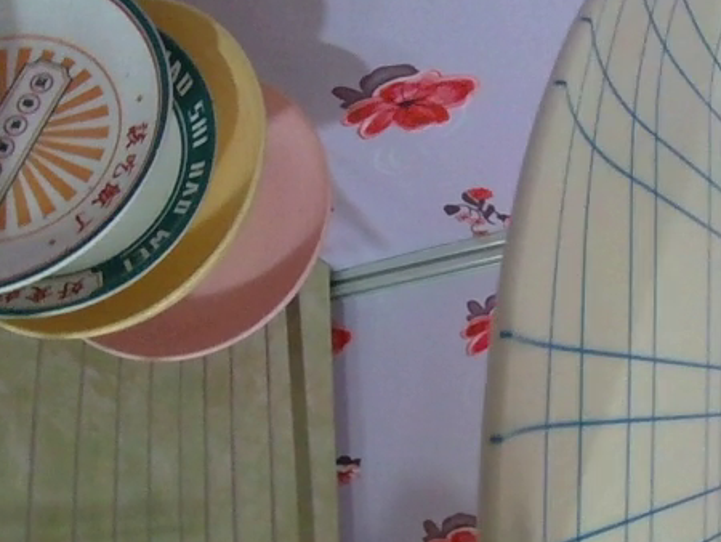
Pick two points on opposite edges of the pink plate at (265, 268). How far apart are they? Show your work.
Real size ≈ 16.7 cm
Edge pixels: (163, 359), (316, 137)
Size in the image = √((316 − 163)² + (359 − 137)²) = 270 px
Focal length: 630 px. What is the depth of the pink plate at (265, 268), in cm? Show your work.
Distance from the camera = focal length × real size / size in the image = 630 × 16.7 / 270 = 39.0 cm
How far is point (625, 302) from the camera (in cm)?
12.0
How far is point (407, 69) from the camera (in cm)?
49.6
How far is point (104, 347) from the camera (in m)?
0.375
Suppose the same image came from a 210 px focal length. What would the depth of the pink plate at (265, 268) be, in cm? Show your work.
Distance from the camera = focal length × real size / size in the image = 210 × 16.7 / 270 = 13.0 cm
